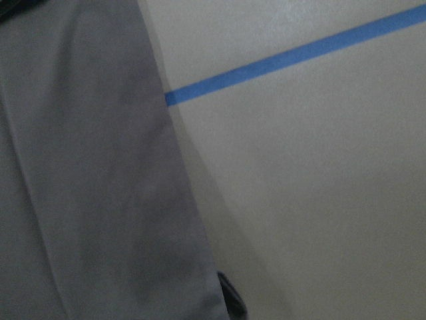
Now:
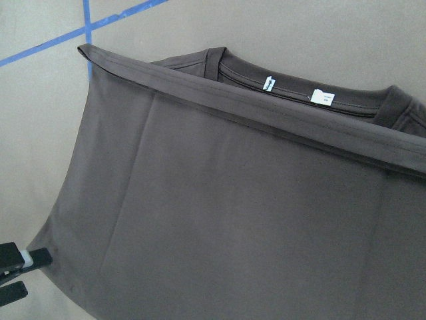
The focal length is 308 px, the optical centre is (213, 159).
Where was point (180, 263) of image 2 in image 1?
out of view
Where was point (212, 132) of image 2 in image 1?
out of view
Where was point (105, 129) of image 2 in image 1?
out of view
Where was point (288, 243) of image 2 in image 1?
out of view
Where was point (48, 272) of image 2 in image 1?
out of view
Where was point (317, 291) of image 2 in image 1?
out of view
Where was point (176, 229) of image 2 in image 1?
out of view
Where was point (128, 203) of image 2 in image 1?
out of view
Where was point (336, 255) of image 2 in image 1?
out of view
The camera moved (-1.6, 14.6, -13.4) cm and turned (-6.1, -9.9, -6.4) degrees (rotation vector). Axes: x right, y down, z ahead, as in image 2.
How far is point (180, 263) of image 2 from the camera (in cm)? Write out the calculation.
Same point in image 1: out of view, so can't triangulate
Depth: about 34.0 cm
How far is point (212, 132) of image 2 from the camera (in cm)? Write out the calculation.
Same point in image 1: out of view, so can't triangulate
Depth: about 33.4 cm
